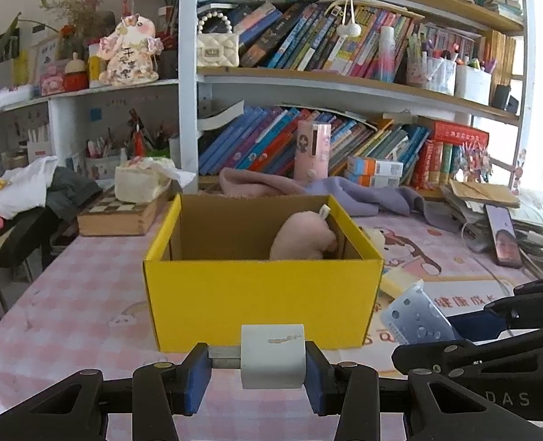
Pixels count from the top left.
The range from the camera to the spot at x=424, y=425 is sixty millimetres.
Along the camera's viewing axis, the spot at x=368, y=408 is seventy millimetres out.
Between the spot at x=424, y=425 and the spot at x=438, y=318, the distance is one hundred twenty-eight millimetres.
The z-distance from the camera to the spot at x=429, y=270 is five hundred fifty-seven millimetres.
Relative to the camera, the spot at x=480, y=112 sits at a depth of eight hundred fifty-two millimetres.
